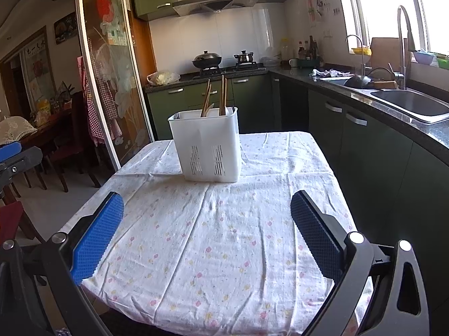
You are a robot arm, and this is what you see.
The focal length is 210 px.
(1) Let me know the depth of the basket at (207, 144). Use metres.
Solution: 0.433 metres
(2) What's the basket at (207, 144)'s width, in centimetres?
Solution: 14.1 centimetres
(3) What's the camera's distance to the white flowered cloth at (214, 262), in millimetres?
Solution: 268 millimetres
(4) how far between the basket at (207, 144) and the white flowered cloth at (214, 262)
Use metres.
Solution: 0.238 metres
